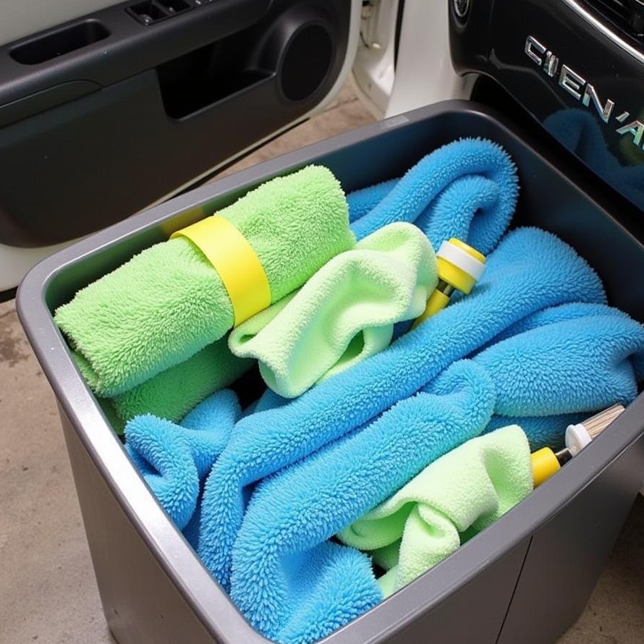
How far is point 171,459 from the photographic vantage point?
0.46 m

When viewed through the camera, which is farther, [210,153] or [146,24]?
[210,153]

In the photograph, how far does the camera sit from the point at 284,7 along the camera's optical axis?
0.81 m

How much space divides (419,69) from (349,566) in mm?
508

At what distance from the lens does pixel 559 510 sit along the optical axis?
1.41ft

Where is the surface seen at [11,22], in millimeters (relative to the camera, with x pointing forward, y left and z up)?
(679, 254, 245)

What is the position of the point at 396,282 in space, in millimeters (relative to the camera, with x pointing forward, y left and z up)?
(528, -48, 25)

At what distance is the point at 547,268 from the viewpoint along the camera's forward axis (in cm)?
59

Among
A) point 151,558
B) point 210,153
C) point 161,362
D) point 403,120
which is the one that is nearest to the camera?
point 151,558

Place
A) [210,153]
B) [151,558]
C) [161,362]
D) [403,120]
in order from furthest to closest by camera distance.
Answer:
[210,153], [403,120], [161,362], [151,558]

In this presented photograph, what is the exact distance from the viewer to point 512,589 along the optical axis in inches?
19.0

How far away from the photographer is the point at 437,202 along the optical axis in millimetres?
629

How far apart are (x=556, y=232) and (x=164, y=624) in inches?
15.7

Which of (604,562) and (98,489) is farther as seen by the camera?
(604,562)

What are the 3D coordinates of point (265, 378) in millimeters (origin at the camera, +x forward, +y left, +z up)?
(518, 35, -35)

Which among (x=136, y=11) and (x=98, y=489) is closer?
(x=98, y=489)

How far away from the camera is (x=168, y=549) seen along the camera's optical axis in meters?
0.40

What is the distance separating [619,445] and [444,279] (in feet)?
0.60

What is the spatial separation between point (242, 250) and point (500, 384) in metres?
0.19

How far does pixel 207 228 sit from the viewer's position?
54 centimetres

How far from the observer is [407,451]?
48 centimetres

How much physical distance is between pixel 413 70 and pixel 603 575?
0.51 metres

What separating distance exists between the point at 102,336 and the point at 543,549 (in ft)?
0.94
